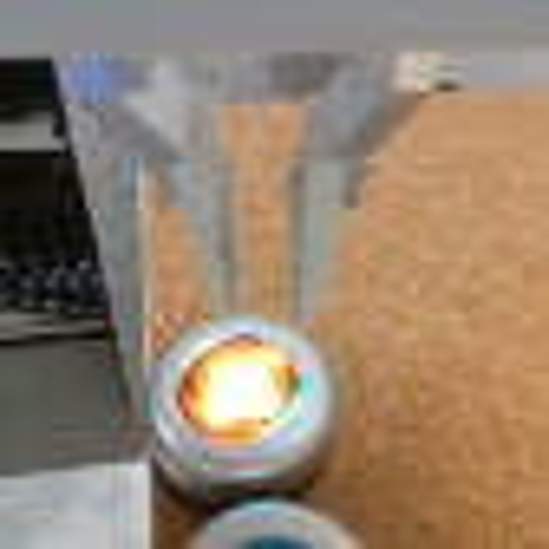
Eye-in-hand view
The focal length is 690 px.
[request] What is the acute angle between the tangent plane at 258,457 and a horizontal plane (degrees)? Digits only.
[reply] 29
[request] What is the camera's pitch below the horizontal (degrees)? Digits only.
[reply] 51
